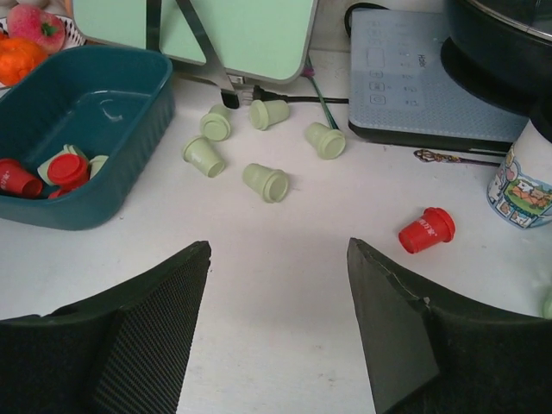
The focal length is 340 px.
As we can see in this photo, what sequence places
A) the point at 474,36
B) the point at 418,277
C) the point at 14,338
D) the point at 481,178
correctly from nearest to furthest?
the point at 14,338
the point at 418,277
the point at 474,36
the point at 481,178

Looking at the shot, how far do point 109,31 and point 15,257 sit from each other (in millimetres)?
321

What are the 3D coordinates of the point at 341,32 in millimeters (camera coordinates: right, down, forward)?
(102, -287, 546)

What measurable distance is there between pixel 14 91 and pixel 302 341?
15.81 inches

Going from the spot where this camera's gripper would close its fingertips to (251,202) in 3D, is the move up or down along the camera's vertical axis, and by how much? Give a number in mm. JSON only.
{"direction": "up", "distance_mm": 25}

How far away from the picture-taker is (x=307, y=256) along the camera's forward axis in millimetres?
320

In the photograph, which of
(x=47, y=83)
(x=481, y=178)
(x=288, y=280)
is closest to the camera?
(x=288, y=280)

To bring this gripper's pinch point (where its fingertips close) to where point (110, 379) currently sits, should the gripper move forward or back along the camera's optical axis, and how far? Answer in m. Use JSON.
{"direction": "back", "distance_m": 0.081}

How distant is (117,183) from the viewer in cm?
32.9

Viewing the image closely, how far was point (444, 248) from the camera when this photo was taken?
326 mm

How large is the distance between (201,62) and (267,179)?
20.4cm

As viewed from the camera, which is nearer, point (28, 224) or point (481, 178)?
point (28, 224)

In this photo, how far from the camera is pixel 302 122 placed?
434 mm

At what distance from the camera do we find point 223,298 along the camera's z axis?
11.59 inches

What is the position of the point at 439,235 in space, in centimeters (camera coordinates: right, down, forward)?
(14.6, 2.3, 30.5)

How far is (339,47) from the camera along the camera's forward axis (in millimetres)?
550

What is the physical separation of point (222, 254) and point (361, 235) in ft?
0.45

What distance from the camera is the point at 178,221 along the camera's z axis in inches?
13.49

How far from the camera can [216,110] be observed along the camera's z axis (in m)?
0.40

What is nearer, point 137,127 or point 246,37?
point 137,127

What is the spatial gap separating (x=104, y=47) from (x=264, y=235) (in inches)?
12.42

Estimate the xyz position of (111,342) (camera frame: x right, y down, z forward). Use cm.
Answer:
(-3.4, 2.7, 6.8)

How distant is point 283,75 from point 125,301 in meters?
0.37

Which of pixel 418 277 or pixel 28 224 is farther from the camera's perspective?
pixel 28 224

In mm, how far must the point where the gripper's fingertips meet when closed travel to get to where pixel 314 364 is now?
159

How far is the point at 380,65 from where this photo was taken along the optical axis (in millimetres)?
427

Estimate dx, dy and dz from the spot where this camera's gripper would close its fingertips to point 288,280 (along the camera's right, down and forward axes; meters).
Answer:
(0.015, 0.047, 0.157)
